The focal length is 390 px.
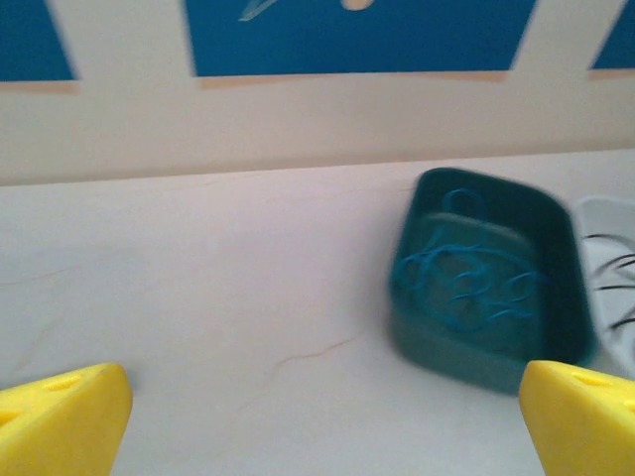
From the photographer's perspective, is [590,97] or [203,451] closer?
[203,451]

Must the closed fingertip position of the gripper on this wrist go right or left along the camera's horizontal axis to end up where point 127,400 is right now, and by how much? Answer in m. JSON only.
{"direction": "left", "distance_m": 0.048}

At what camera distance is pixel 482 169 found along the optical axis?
0.57 metres

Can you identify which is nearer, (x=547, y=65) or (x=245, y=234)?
(x=245, y=234)

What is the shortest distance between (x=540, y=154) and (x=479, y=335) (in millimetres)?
413

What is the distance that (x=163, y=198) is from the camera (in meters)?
0.48

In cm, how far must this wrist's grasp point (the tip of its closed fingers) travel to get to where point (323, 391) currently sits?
24.2

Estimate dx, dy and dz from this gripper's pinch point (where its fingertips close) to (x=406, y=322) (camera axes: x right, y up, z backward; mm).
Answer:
(65, -30, -201)

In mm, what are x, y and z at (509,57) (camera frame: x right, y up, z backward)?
(253, 239, -511)

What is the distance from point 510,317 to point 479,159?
29.9 centimetres

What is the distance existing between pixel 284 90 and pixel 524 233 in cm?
33.6

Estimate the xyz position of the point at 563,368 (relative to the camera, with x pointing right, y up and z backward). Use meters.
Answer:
(0.053, -0.028, -0.084)

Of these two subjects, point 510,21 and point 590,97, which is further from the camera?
point 590,97

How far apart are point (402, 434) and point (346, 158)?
1.250ft

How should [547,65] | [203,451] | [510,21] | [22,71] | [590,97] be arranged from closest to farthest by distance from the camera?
1. [203,451]
2. [22,71]
3. [510,21]
4. [547,65]
5. [590,97]

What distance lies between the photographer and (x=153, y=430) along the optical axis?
0.29 m

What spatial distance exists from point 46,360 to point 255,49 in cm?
37.4

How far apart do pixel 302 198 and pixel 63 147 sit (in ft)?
0.98

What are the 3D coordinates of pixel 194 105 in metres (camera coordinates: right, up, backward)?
(-0.150, 0.161, -0.473)

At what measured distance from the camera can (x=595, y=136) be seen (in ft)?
2.07

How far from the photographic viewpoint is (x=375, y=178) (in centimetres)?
54.2

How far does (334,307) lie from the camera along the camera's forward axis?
1.243 ft

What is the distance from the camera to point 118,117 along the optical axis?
1.524 ft

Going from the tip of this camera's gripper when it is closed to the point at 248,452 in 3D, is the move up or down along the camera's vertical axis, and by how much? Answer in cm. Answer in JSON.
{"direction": "down", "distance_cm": 12.2}

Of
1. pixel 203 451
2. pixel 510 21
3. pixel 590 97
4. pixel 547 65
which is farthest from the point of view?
pixel 590 97

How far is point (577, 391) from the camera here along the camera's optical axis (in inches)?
2.91

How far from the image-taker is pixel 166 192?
493mm
